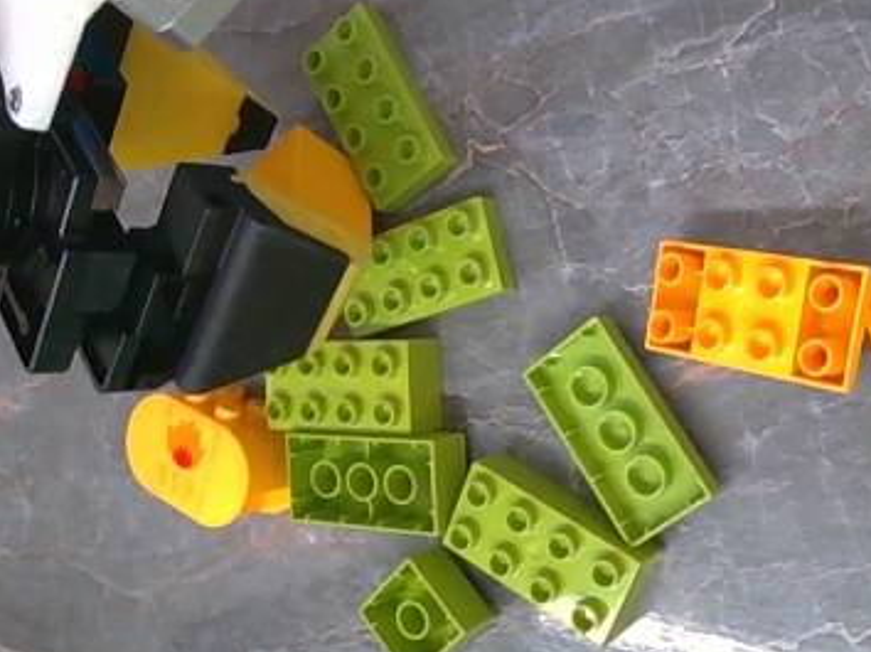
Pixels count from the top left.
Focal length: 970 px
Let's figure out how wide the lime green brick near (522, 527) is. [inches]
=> 1.3
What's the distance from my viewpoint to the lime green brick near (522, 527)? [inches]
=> 11.7
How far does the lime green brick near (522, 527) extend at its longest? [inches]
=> 2.5
